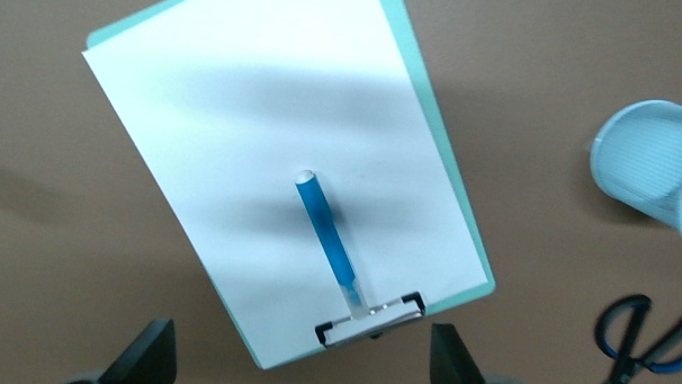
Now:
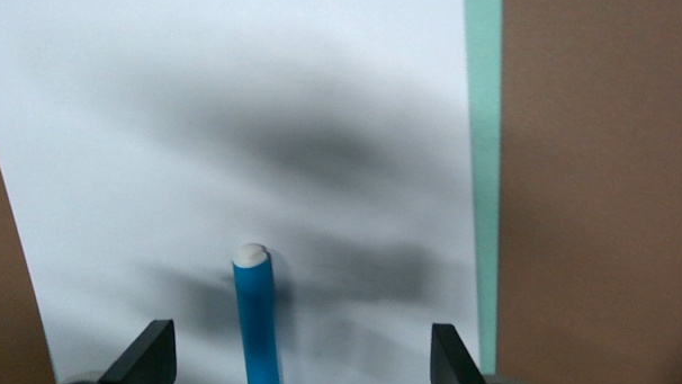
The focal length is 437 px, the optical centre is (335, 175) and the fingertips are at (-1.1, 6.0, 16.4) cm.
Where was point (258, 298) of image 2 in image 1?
[316, 199]
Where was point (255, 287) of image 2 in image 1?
[313, 194]
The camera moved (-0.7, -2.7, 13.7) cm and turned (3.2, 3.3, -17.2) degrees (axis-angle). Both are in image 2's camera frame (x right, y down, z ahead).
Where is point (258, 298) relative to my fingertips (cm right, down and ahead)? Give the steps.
Same point in image 1: (316, 199)
Lens distortion: small
Corrected for the turn = (316, 199) rotated by (-3.2, -3.3, 17.2) degrees = (281, 213)
Shift in y = 213 − 298 = -85 px
Pixels from centre = 213 − 175 = 38 px
Depth = (focal length × move down − pixels from centre × move ahead) / shift = (437 × (-2.7) − 38 × 13.7) / (-85) = (-1179.9 − 520.6) / (-85) = -1700.5 / (-85) = 20.0 cm
Right of the camera = (x − centre x) × depth / focal length = (258 − 335) × 20.0 / 437 = -3.5 cm
Down from the camera = (y − centre y) × depth / focal length = (298 − 175) × 20.0 / 437 = 5.6 cm
Offset = (right, down, depth) − fingertips = (-3.5, 5.6, 20.0) − (-1.1, 6.0, 16.4) = (-2.4, -0.4, 3.6) cm
Between the fingers? no
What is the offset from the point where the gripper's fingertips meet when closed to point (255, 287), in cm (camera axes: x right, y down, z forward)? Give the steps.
Same point in image 1: (313, 194)
Lens distortion: small
Corrected for the turn = (313, 194) rotated by (-3.2, -3.3, 17.2) degrees = (280, 207)
Shift in y = 207 − 287 = -80 px
Pixels from centre = 207 − 175 = 32 px
Depth = (focal length × move down − pixels from centre × move ahead) / shift = (437 × (-2.7) − 32 × 13.7) / (-80) = (-1179.9 − 438.4) / (-80) = -1618.3 / (-80) = 20.2 cm
Right of the camera = (x − centre x) × depth / focal length = (255 − 335) × 20.2 / 437 = -3.7 cm
Down from the camera = (y − centre y) × depth / focal length = (287 − 175) × 20.2 / 437 = 5.2 cm
Offset = (right, down, depth) − fingertips = (-3.7, 5.2, 20.2) − (-1.1, 6.0, 16.4) = (-2.6, -0.8, 3.8) cm
Between the fingers? no
